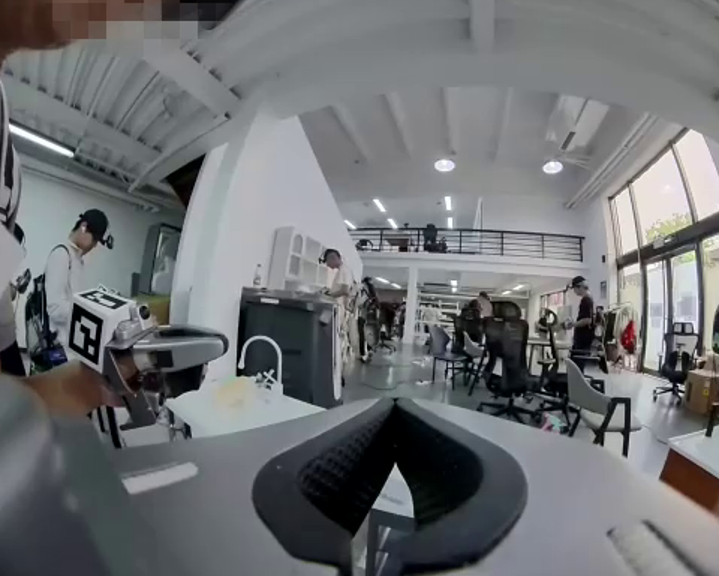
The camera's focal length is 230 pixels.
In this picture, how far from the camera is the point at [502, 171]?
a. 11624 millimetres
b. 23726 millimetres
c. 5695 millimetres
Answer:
c
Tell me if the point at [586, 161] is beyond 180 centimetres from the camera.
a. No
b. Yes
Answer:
b
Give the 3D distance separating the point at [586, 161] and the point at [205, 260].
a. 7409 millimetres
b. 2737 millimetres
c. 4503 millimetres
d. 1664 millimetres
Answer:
a
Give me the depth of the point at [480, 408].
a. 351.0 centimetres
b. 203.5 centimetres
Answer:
b
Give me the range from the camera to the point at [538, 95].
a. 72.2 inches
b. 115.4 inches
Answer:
b
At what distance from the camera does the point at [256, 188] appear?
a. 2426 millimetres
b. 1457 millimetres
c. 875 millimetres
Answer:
b
